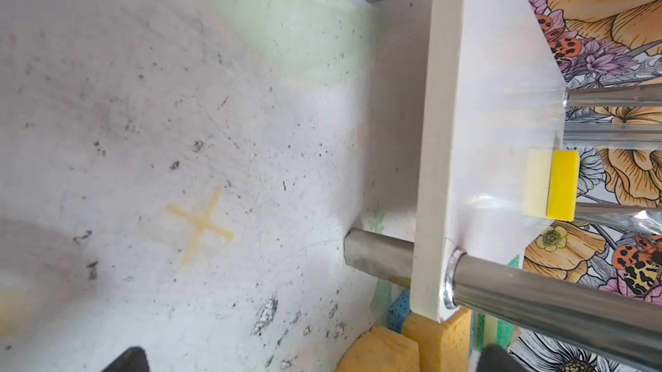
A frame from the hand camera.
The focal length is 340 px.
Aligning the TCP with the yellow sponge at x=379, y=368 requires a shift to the right.
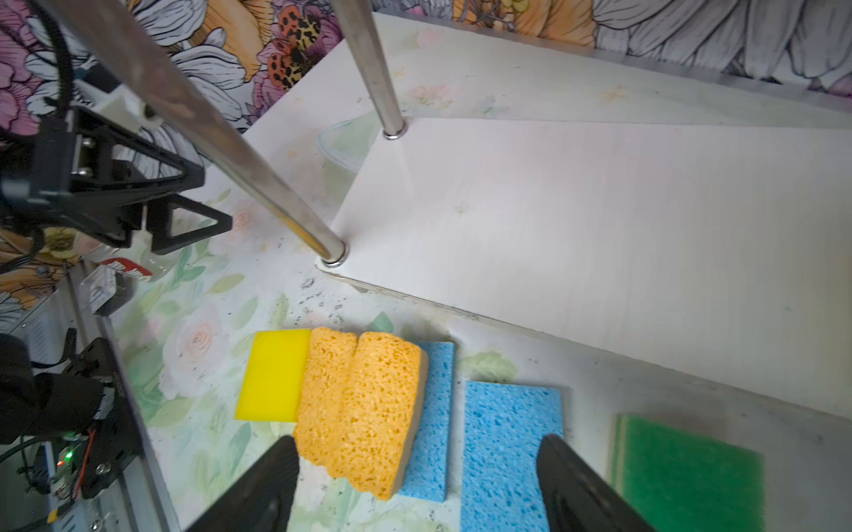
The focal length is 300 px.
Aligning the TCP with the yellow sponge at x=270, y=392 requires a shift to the left.
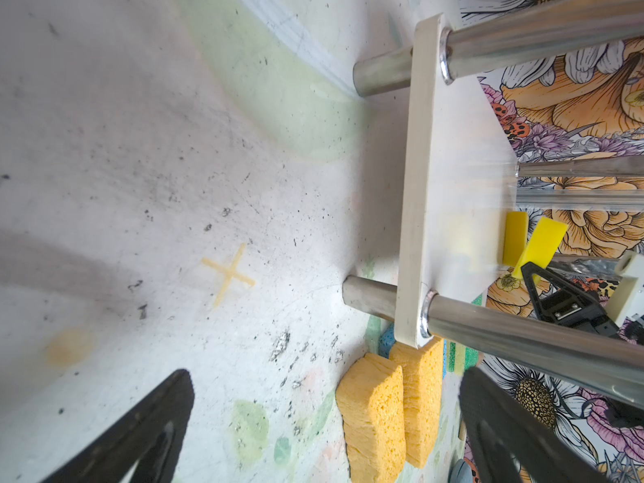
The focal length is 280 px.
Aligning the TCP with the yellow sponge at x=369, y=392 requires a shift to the right.
